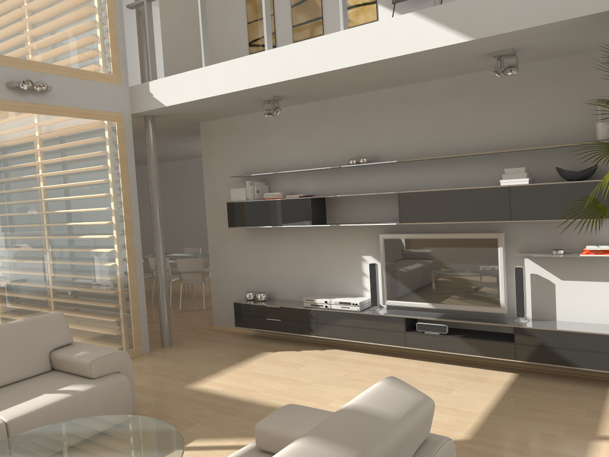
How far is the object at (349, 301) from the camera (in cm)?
558.5
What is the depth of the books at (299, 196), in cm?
582.6
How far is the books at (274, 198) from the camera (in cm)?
598.8
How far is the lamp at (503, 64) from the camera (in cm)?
412.2
